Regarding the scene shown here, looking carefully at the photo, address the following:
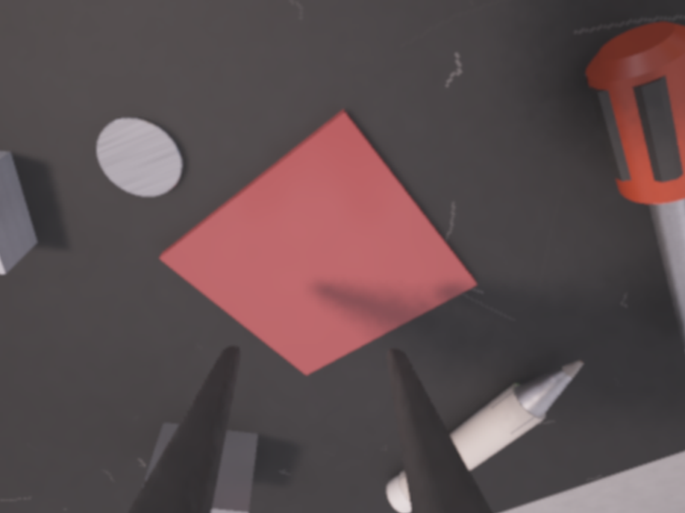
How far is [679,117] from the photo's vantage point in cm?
8.9

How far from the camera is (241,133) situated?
0.338 ft

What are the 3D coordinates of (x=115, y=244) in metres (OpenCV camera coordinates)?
(-0.070, -0.004, 0.120)

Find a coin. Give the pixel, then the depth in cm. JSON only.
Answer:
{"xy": [140, 156], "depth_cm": 10.3}

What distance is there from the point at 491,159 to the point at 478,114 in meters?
0.014

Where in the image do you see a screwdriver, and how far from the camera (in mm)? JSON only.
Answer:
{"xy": [663, 153], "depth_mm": 93}

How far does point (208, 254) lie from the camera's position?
0.398ft

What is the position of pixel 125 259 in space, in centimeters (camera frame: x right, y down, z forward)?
(-6.9, 0.1, 12.4)

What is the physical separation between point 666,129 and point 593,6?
31 mm

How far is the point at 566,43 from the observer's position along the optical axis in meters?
0.096

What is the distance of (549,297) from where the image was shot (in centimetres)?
14.3

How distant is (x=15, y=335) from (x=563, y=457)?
23.7 cm

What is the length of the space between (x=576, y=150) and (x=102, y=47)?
0.121 m

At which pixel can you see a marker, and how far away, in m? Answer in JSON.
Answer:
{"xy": [497, 424], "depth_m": 0.165}

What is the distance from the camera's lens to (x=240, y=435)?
7.09 inches

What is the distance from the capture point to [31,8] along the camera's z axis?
0.083m

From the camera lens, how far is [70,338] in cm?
14.3

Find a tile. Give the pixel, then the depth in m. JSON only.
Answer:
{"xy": [322, 251], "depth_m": 0.123}
